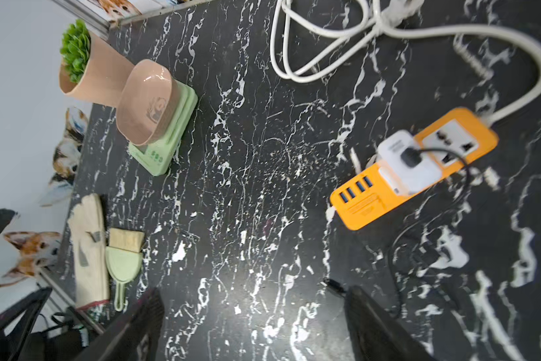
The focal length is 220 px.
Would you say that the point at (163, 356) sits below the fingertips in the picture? yes
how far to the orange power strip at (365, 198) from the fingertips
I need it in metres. 0.205
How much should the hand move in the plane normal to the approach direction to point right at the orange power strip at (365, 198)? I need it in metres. 0.124 to the right, then 0.052 down
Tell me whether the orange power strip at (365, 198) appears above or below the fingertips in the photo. above
